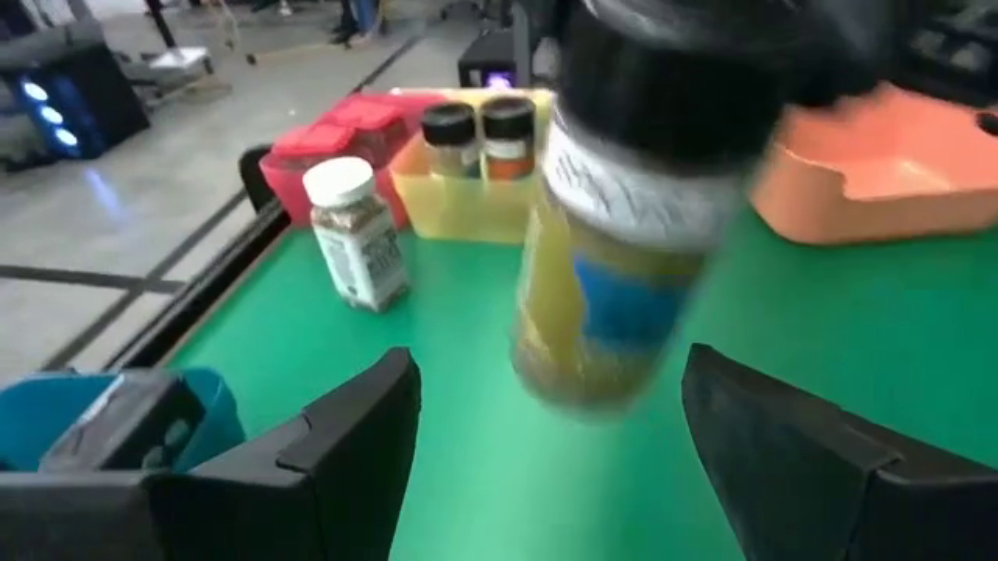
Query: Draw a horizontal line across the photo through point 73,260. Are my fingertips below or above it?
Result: below
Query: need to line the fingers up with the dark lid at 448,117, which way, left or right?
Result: left
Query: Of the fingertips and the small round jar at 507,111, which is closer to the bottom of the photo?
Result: the fingertips
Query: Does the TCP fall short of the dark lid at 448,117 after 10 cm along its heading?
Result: yep
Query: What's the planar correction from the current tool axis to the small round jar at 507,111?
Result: left by 0.8 cm, up by 4.9 cm
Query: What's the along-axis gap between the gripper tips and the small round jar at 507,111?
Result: approximately 32.7 cm
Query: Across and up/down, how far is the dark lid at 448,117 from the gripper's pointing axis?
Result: left by 5.6 cm, up by 4.4 cm
